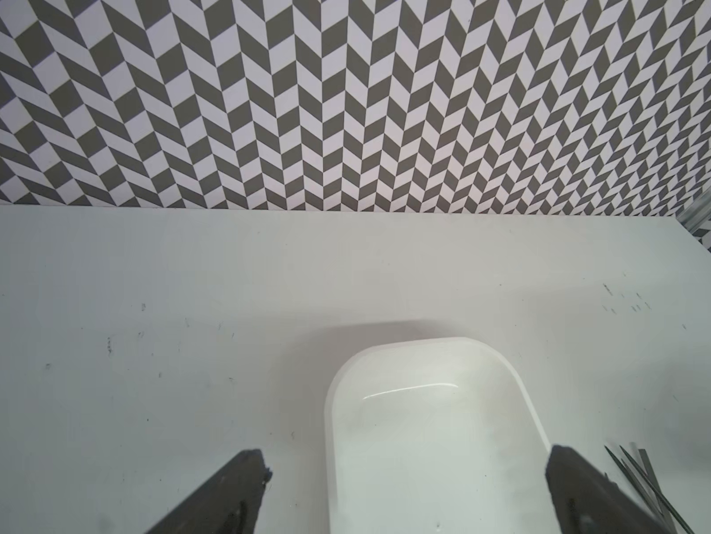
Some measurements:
does pixel 313,260 sit further than 250 mm away from the lens
Write 1 for yes and 0 for no. -> 1
Tell me if pixel 519,165 is nearer to the camera than 200 mm. Write 1 for yes and 0 for no. -> 0
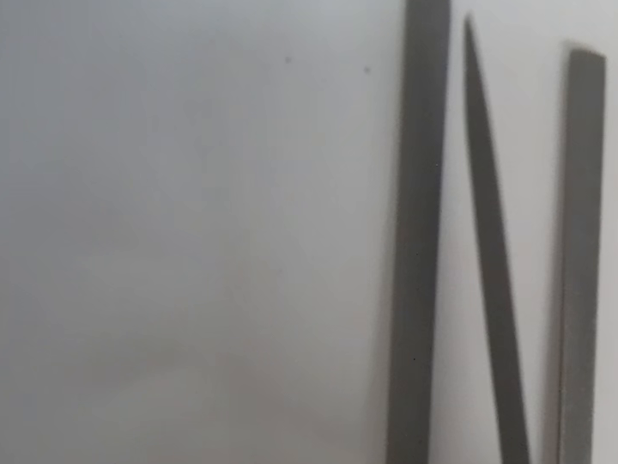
does pixel 2,423 sit further than 58 mm away from the lens
Write 1 for yes and 0 for no. -> 1
Tell me if pixel 9,55 is nearer to the camera than 60 mm. Write 1 for yes and 0 for no. -> 0
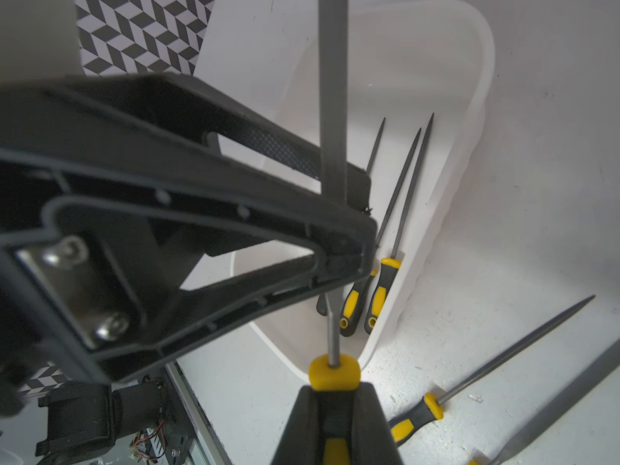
does pixel 309,433 sit further than 52 mm away from the lens
Write 1 for yes and 0 for no. -> 1
Tell me if pixel 587,166 is nearer to the camera than 120 mm. Write 1 for yes and 0 for no. -> 0
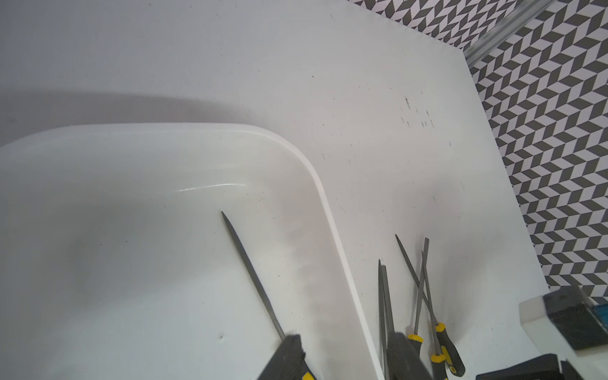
does pixel 327,91 sit further than 800 mm away from the lens
Write 1 for yes and 0 for no. -> 0
Tell me if pixel 484,41 is nearer to the camera than 300 mm. Write 1 for yes and 0 for no. -> 0
